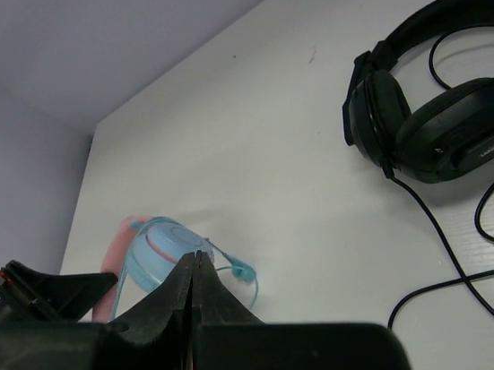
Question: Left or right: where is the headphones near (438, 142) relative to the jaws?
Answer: right

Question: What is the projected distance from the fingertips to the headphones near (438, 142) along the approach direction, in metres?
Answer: 0.122

